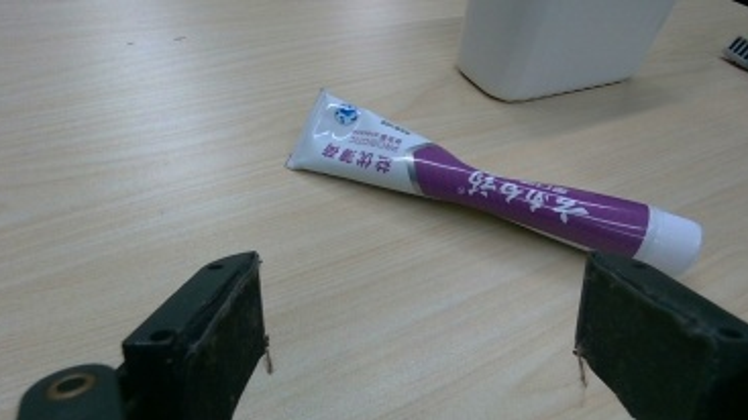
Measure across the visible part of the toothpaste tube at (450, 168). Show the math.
Physical size ~ 19.0 cm
Edges: (305, 128), (700, 238)
Size in the image = sqrt((700 - 305)**2 + (238 - 128)**2) = 410 px
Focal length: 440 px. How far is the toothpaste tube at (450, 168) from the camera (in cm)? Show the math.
Distance from the camera = focal length * physical size / size in the image = 440 * 19.0 / 410 = 20.4 cm
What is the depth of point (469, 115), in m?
0.294
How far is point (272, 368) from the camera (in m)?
0.156
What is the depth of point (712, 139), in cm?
30.6
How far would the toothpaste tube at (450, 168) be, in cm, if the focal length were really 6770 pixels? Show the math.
Distance from the camera = focal length * physical size / size in the image = 6770 * 19.0 / 410 = 313.7 cm
